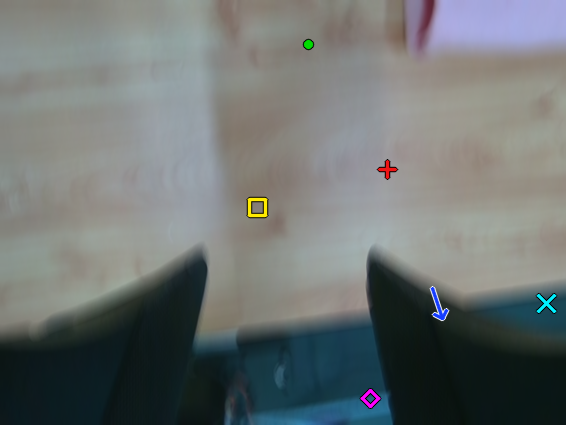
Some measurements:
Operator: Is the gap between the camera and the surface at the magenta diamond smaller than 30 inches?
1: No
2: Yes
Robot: 2: Yes
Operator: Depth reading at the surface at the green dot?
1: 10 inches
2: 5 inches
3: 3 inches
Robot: 1: 10 inches
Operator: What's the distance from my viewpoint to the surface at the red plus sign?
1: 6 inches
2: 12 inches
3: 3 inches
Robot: 2: 12 inches
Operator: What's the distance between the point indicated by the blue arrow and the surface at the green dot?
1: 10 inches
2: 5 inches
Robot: 1: 10 inches
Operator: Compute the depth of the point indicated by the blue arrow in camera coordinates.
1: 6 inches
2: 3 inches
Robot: 2: 3 inches
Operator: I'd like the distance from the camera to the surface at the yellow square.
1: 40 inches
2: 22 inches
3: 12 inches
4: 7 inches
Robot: 3: 12 inches
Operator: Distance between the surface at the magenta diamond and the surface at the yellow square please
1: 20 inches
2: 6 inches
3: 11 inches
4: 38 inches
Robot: 3: 11 inches
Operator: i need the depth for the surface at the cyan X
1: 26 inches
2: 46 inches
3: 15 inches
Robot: 3: 15 inches
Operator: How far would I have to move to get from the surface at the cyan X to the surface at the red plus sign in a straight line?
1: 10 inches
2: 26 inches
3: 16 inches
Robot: 1: 10 inches
